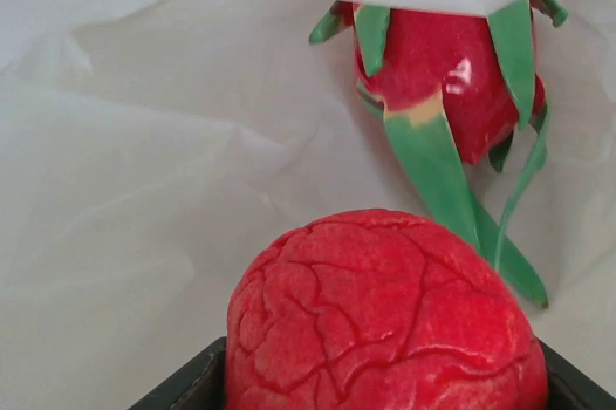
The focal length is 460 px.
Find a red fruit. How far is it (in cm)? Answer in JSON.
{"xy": [387, 359], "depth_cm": 7.0}
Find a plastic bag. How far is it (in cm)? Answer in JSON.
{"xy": [178, 128], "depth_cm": 27.5}
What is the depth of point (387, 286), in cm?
8.1
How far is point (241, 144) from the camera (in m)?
0.267
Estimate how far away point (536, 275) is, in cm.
22.4
